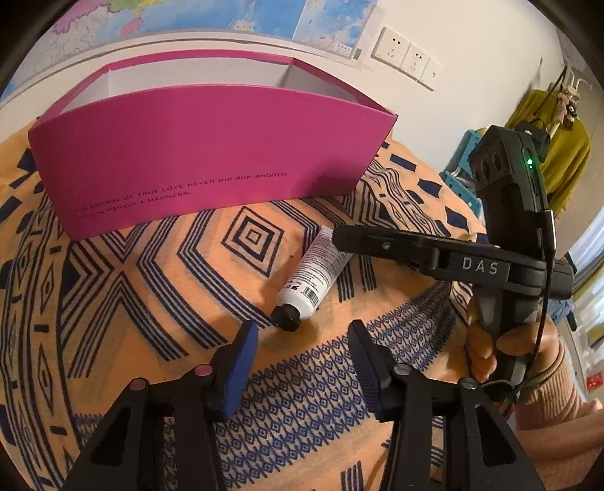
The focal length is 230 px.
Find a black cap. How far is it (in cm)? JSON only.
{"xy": [286, 317], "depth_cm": 12.8}
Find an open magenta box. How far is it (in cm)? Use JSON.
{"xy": [211, 159], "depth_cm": 13.8}
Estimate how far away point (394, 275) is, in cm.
19.5
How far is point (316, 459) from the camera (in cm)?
9.5
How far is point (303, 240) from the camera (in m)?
0.19
